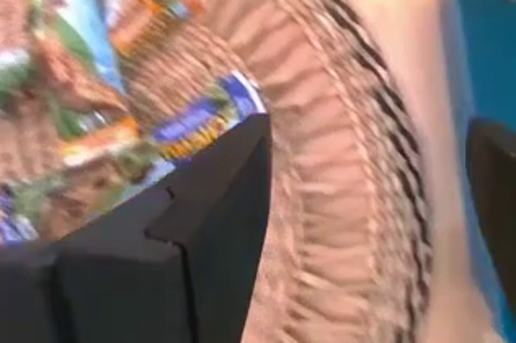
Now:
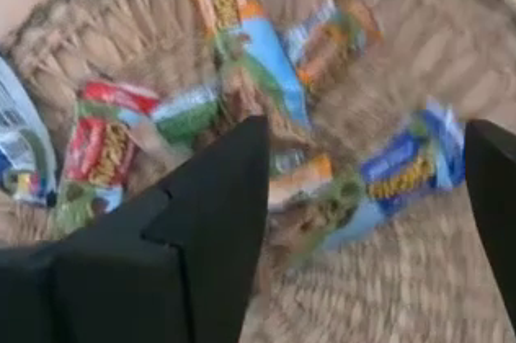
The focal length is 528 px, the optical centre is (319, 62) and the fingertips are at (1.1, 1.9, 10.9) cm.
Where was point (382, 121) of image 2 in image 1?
[200, 87]
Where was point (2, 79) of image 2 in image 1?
out of view
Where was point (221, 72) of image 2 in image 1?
[34, 34]
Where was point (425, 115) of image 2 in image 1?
[230, 82]
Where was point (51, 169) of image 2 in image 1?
out of view
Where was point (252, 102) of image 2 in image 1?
[60, 63]
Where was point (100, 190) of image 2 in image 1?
out of view
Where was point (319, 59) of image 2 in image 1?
[132, 26]
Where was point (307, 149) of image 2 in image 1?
[116, 111]
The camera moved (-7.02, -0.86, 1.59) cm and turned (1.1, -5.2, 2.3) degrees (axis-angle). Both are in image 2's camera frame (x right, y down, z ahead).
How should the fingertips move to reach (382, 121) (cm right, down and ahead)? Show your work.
Same point in image 1: (200, 87)
Lens distortion: small
Corrected for the turn = (200, 87) rotated by (-1.1, 5.2, -2.3) degrees = (251, 100)
Disparity in x = 251 - 382 = -131 px
Pixels from centre = 251 - 319 = -68 px
Depth = (focal length * move right - pixels from centre * move ahead) / disparity = (528 * (-7.02) - (-68) * 1.59) / (-131) = (-3706.56 - (-108.12)) / (-131) = -3598.44 / (-131) = 27.5 cm
Right of the camera = (x - centre x) * depth / focal length = (382 - 319) * 27.5 / 528 = 3.3 cm
Down from the camera = (y - centre y) * depth / focal length = (121 - 62) * 27.5 / 528 = 3.1 cm
Offset = (right, down, depth) - fingertips = (3.3, 3.1, 27.5) - (1.1, 1.9, 10.9) = (2.2, 1.2, 16.6) cm
Between the fingers? no
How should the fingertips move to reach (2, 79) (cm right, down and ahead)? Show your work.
Same point in image 1: out of view, so can't triangulate
Depth by eye ≈ 28.4 cm
Right of the camera = (x - centre x) * depth / focal length = (2 - 319) * 28.4 / 528 = -17.1 cm
Down from the camera = (y - centre y) * depth / focal length = (79 - 62) * 28.4 / 528 = 0.9 cm
Offset = (right, down, depth) - fingertips = (-17.1, 0.9, 28.4) - (1.1, 1.9, 10.9) = (-18.2, -1.0, 17.5) cm
Between the fingers? no
